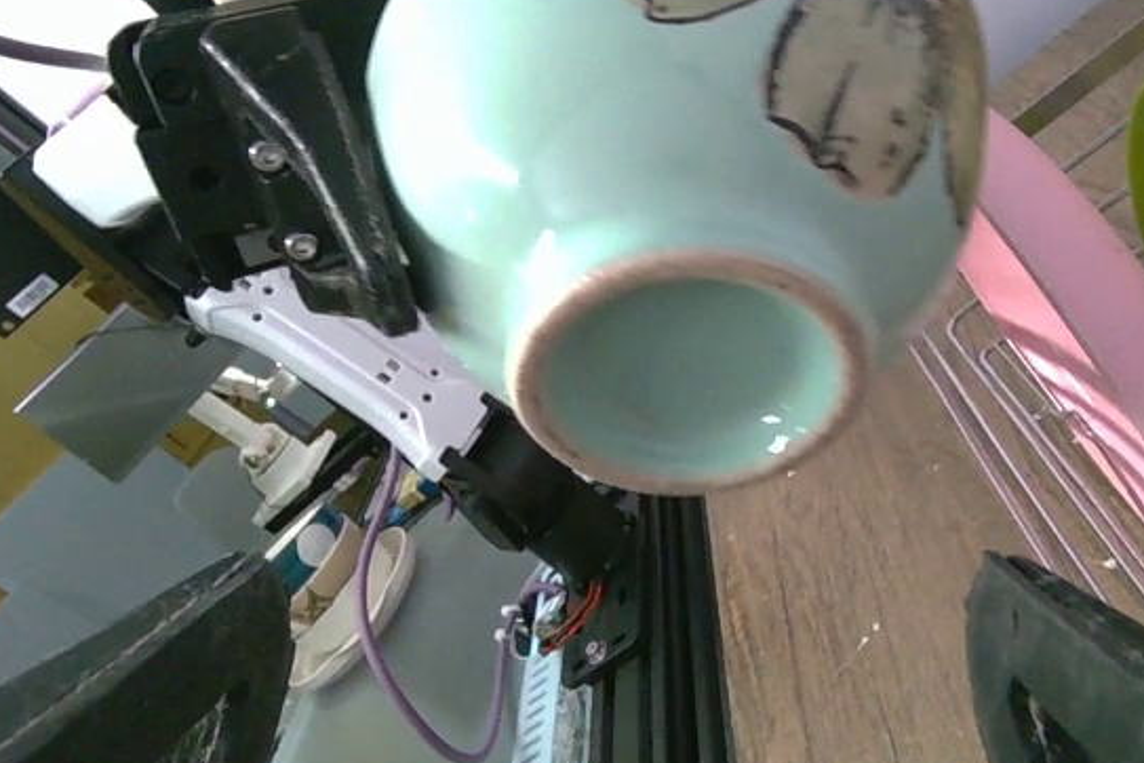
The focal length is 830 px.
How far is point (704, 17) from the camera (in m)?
0.11
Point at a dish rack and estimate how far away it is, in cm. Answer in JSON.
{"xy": [1079, 532], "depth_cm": 34.8}
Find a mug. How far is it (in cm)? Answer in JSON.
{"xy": [677, 72], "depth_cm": 11.2}
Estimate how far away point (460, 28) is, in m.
0.12
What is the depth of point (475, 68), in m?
0.12
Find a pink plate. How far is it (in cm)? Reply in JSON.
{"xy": [1056, 279], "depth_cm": 20.5}
